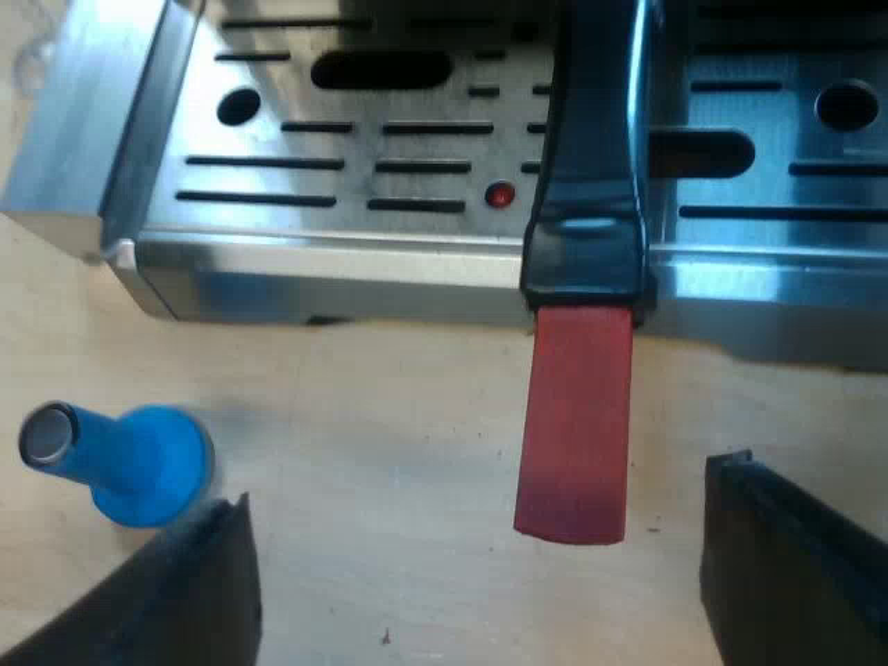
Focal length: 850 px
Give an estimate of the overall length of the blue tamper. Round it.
7 cm
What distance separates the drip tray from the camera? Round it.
32 cm
